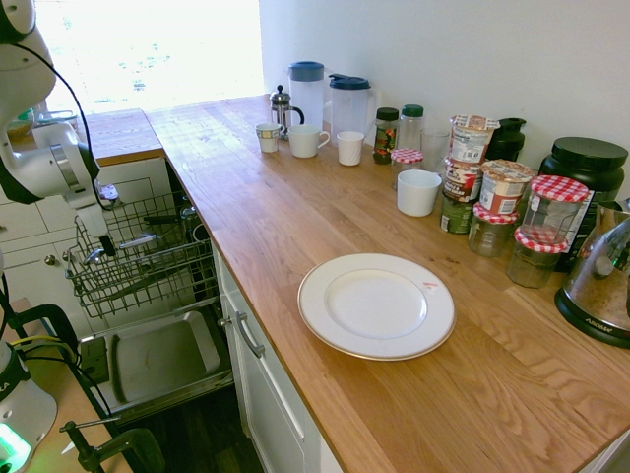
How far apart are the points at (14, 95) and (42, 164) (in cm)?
18.1
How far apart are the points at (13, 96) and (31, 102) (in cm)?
2.7
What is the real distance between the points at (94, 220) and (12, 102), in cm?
31.5
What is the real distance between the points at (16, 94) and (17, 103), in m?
0.020
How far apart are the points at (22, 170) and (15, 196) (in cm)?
5.3
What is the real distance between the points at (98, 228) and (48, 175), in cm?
16.5
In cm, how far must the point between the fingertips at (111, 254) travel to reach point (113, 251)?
1.9
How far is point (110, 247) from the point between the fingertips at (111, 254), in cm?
3.1
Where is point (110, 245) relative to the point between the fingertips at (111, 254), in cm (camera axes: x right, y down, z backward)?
1.1, -2.5, 2.6
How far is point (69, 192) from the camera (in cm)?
81.4
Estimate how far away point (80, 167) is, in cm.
79.7
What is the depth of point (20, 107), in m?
0.644
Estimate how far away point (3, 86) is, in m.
0.609
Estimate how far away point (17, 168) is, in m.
0.735
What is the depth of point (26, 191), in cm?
75.9
